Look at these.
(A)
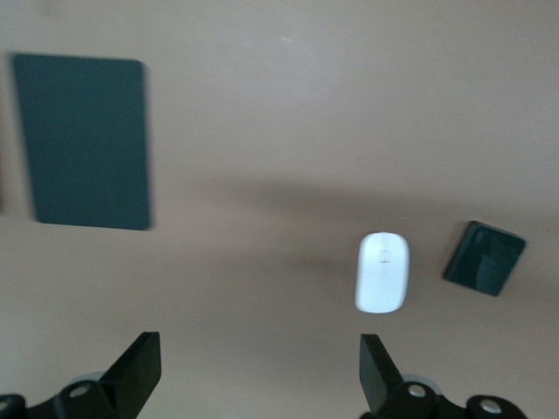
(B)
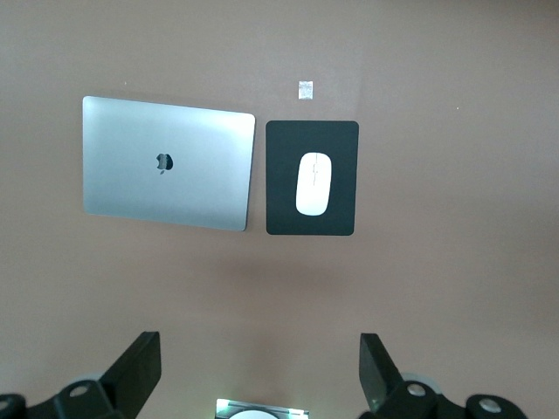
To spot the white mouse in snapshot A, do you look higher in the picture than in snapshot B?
No

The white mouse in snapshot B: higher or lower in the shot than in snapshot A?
Higher

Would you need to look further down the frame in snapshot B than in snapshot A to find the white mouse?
No

